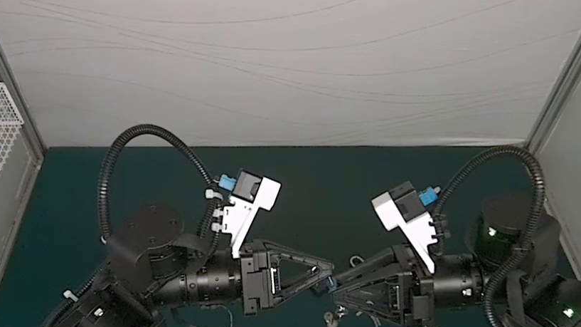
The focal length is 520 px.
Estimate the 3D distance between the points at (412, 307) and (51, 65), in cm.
88.8
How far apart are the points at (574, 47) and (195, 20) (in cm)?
77.6
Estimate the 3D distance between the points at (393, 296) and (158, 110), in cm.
78.8
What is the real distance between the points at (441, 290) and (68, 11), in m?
0.86
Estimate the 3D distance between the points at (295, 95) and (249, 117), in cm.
11.4
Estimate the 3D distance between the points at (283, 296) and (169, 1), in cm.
66.9
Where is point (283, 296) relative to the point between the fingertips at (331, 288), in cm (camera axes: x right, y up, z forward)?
-5.5, -0.2, -3.6
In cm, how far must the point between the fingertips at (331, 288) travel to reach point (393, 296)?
7.0
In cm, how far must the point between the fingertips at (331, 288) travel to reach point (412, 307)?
9.1
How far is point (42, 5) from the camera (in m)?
0.98
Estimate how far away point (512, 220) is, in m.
0.50
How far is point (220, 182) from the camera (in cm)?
55.4
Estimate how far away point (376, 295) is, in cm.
60.1
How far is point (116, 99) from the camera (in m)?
1.15
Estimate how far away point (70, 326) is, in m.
0.49
